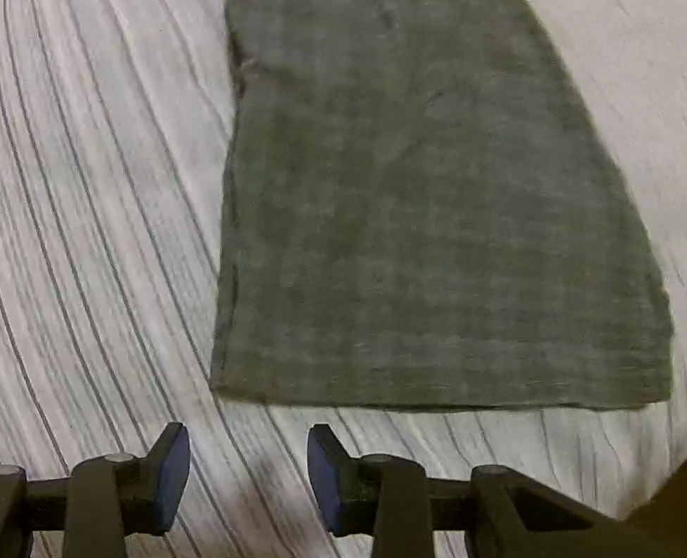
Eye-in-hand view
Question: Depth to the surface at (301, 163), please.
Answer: 228 millimetres, roughly.

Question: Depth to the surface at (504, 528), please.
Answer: 74 millimetres, roughly.

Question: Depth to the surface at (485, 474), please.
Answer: 95 millimetres, roughly.

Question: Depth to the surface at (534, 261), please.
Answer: 265 millimetres, roughly.

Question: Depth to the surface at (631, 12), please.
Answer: 403 millimetres, roughly.

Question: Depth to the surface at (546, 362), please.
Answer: 256 millimetres, roughly.

